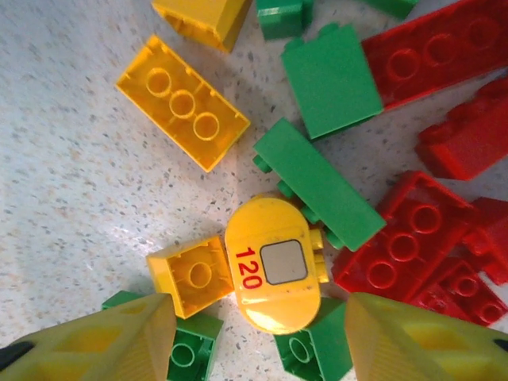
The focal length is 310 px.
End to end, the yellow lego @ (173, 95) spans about 6.3 cm.
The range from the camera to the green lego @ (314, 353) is 14.1 cm.
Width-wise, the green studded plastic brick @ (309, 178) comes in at 1.9 cm.
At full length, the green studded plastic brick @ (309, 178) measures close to 6.3 cm.
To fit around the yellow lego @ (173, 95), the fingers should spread 3.1 cm.
